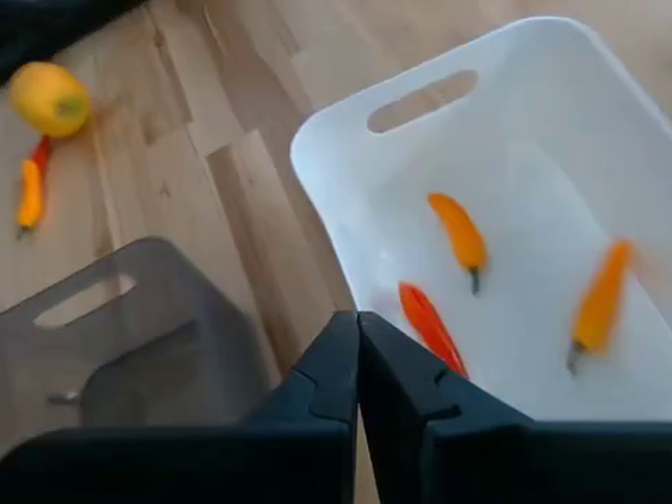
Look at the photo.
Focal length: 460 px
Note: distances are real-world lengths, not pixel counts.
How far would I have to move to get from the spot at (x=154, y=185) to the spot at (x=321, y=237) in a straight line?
about 14 centimetres
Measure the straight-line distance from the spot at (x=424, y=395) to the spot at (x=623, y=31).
about 31 centimetres
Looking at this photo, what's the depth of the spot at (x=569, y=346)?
about 22 centimetres
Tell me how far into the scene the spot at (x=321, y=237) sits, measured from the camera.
about 28 centimetres
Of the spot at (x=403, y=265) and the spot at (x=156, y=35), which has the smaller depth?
the spot at (x=403, y=265)
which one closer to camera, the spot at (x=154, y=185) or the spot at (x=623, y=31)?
the spot at (x=623, y=31)
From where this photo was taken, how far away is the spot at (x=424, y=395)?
about 7 centimetres
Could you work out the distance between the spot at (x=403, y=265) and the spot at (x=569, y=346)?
about 9 centimetres
